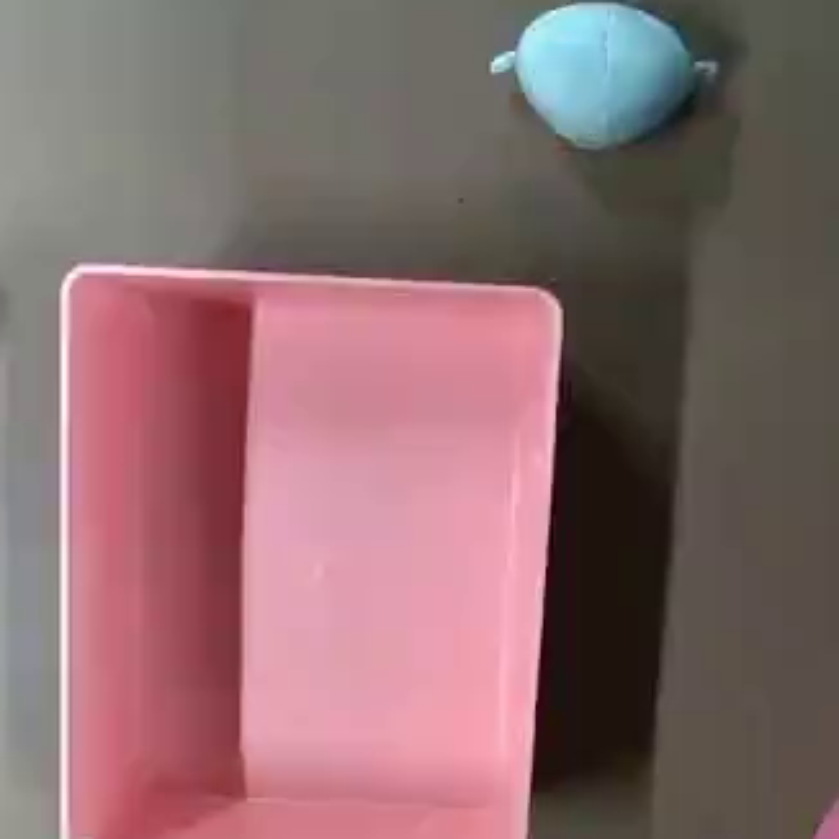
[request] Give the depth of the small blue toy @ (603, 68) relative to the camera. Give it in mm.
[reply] approximately 497mm
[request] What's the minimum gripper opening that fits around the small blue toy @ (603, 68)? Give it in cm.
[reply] approximately 8.0cm
